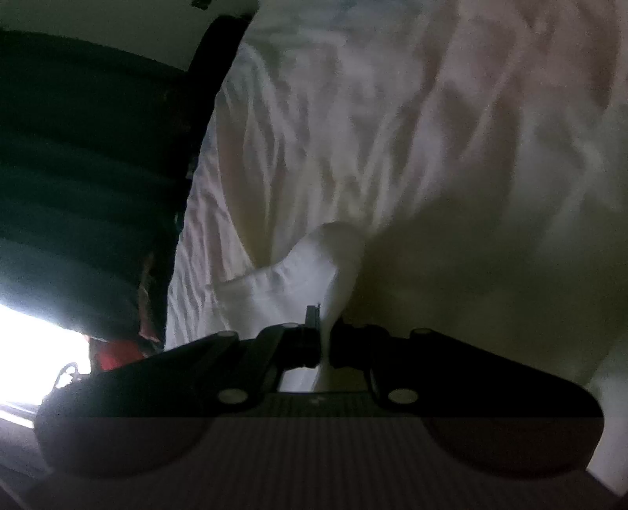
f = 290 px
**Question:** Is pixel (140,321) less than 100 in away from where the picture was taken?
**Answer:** Yes.

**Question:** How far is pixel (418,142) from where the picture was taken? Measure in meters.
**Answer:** 0.151 m.

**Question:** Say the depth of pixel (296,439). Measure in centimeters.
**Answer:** 4.4 cm.

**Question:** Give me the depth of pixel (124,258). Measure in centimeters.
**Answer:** 127.2 cm.

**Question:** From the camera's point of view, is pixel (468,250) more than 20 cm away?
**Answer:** No.

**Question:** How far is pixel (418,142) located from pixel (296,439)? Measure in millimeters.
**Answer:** 154 mm.

